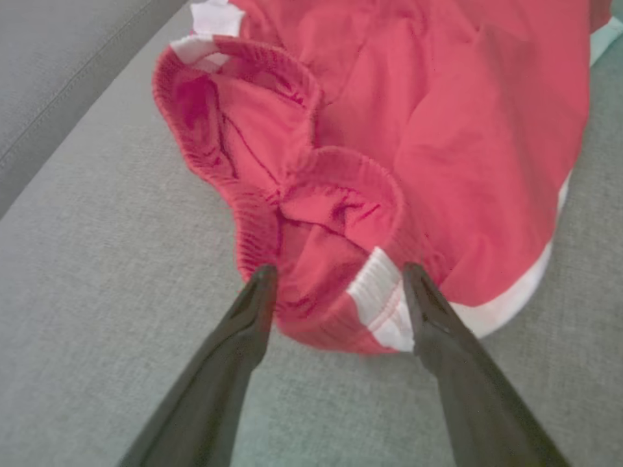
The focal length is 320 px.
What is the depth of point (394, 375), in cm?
12.5
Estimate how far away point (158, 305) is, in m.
0.152
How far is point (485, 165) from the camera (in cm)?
12.8
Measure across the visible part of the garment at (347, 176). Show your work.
Actual size ≈ 16.7 cm
Edges: (200, 176), (568, 176)
Size in the image = 568 - 200 = 368 px
